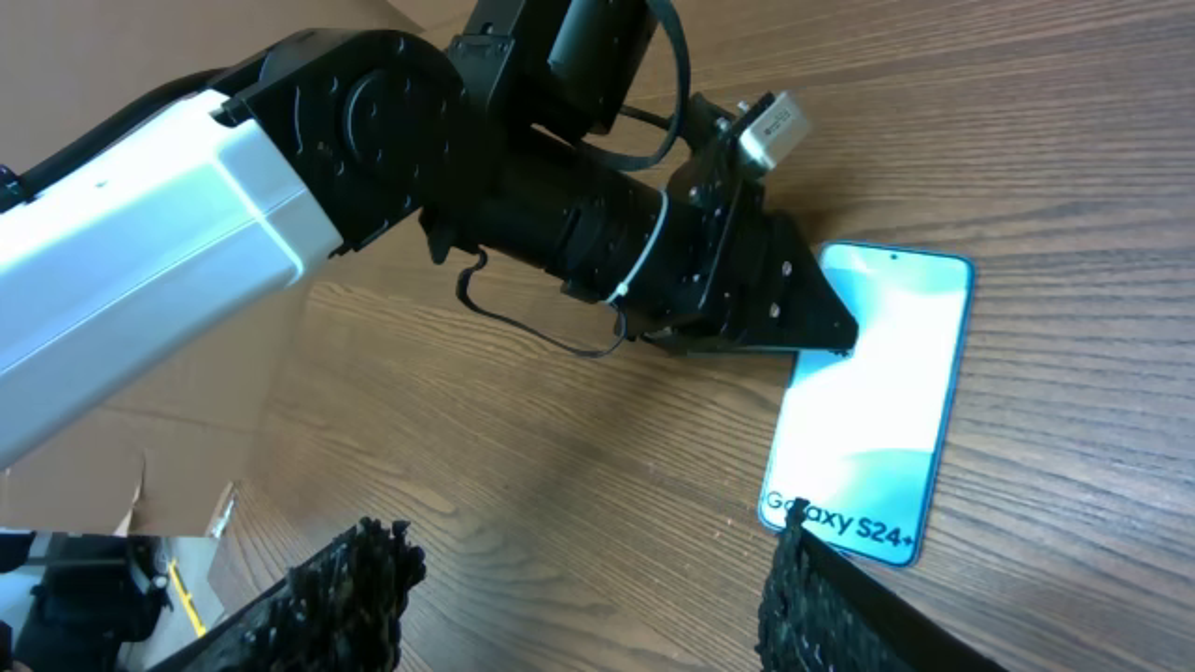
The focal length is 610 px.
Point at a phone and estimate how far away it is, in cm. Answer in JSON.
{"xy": [861, 428], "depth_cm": 31.7}
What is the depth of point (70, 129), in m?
0.65
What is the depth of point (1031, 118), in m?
0.31
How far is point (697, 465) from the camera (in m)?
0.38
